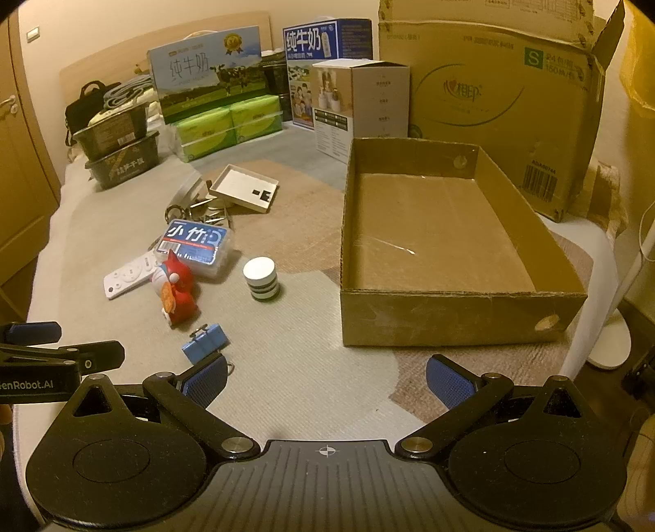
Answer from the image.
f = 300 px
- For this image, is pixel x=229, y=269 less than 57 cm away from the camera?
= Yes.
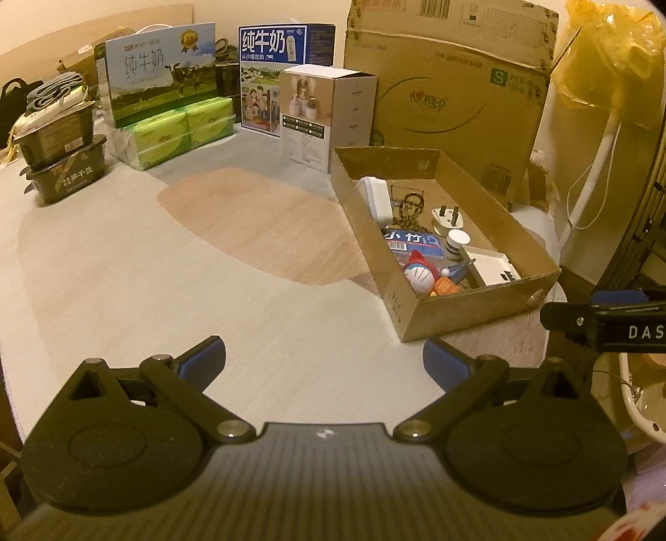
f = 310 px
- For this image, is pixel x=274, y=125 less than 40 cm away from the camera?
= No.
